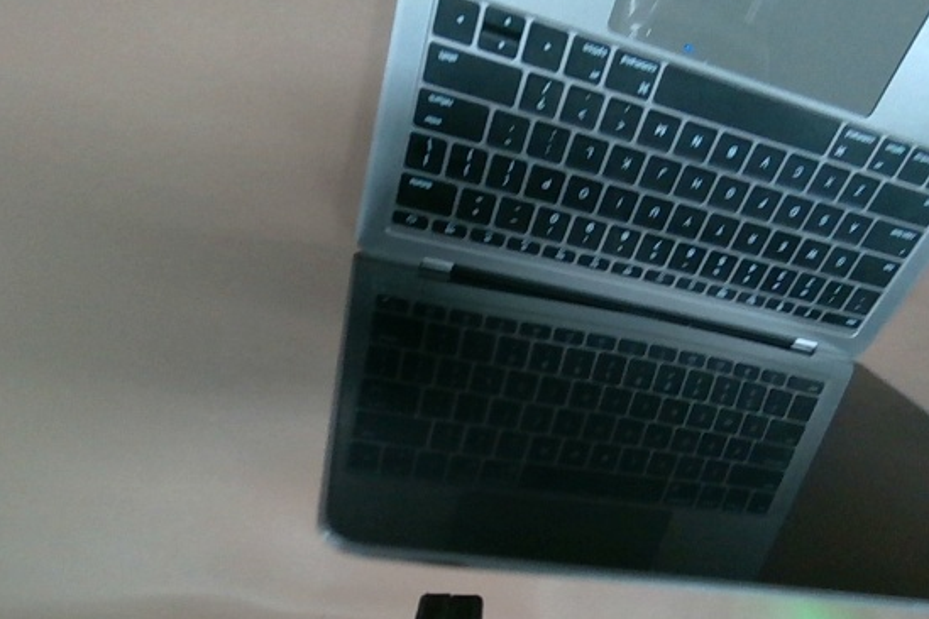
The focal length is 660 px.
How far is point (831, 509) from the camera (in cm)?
22.1
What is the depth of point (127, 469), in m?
0.382
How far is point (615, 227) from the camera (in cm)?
32.3
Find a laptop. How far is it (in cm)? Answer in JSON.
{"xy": [657, 197], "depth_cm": 31.6}
